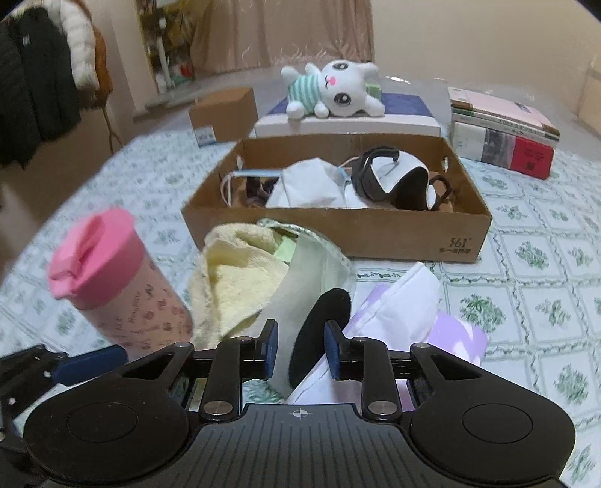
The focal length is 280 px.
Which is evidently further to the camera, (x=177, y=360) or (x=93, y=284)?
(x=93, y=284)

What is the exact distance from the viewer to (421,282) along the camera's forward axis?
16.6 centimetres

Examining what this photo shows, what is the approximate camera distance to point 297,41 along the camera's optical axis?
1.58 meters

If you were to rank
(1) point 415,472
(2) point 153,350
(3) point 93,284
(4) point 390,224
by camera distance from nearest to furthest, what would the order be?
(1) point 415,472, (3) point 93,284, (2) point 153,350, (4) point 390,224

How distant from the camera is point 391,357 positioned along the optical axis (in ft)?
0.28

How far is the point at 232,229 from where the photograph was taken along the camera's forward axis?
0.26m

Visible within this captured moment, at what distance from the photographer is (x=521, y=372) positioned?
0.18 metres

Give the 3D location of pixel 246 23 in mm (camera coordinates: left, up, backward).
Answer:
(391, 1750, -1504)

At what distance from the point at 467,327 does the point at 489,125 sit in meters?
0.44

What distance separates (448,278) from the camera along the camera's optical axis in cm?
26.9

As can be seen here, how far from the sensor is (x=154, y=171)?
55.6 centimetres

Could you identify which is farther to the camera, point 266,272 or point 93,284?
point 266,272

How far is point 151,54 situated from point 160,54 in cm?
23.2

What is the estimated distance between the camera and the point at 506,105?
1.332 ft

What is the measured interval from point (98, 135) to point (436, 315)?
1.82 m

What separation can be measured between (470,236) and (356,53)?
6.222ft

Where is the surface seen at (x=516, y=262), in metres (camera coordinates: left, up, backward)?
(-0.263, -0.003, -0.266)

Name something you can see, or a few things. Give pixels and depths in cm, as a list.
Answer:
- grey-and-black pouch (311, 322): 18.2 cm
- cardboard box (375, 233): 27.0 cm
